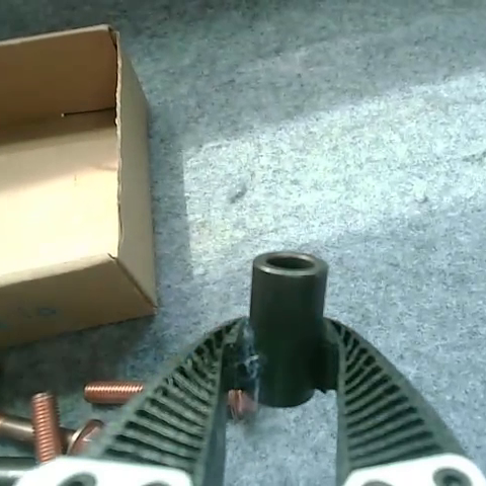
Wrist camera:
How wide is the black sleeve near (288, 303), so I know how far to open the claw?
1.9 centimetres
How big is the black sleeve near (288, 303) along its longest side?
4.0 centimetres
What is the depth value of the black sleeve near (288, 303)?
11.0 centimetres
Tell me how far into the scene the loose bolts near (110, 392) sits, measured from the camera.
19.3 centimetres
